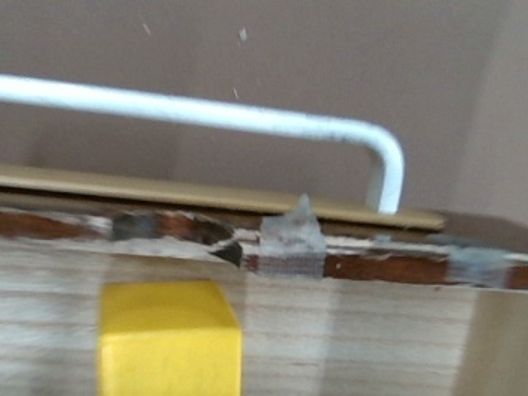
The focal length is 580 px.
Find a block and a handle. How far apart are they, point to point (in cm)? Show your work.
Block: at (168, 371), depth ≈ 18.5 cm
Handle: at (156, 113), depth ≈ 19.6 cm
Gap across the image ≈ 8.4 cm
Depth gap = 19.6 - 18.5 = 1.1 cm
Distance = √(gap across the image² + depth gap²) = √(8.4² + 1.1²) = 8.5 cm
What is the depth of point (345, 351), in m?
0.262
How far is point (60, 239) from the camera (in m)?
0.160
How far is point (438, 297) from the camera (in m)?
0.261
